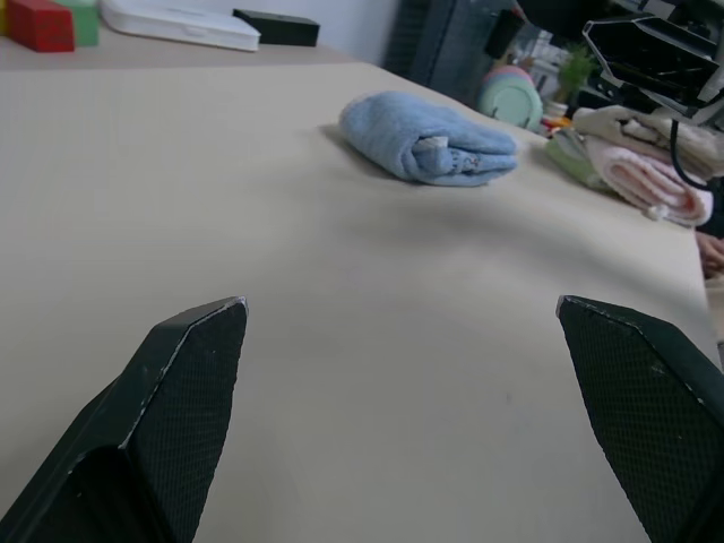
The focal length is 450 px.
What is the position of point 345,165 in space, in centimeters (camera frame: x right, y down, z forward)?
(-1.5, -9.3, 39.2)

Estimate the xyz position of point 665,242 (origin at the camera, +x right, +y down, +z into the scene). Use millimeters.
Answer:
(334, -31, 482)

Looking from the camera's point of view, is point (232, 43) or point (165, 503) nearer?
point (165, 503)

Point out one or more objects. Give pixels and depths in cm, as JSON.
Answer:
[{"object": "towel", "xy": [424, 139], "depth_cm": 39.4}]

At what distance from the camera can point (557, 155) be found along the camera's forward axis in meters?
0.620

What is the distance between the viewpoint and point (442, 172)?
0.405 meters

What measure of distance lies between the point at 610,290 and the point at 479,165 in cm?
16.9

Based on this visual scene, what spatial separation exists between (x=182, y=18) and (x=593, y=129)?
0.559 m

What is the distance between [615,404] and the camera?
79 millimetres

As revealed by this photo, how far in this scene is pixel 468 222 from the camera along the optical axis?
368 millimetres

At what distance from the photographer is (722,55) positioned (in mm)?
207

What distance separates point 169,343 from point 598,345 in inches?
3.03

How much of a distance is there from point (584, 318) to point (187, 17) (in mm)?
677

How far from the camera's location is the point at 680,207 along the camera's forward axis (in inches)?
21.48

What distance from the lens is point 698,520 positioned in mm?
60

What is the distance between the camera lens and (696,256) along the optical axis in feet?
1.564

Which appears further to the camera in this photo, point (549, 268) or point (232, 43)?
point (232, 43)

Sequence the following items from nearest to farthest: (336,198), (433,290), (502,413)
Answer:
(502,413) → (433,290) → (336,198)
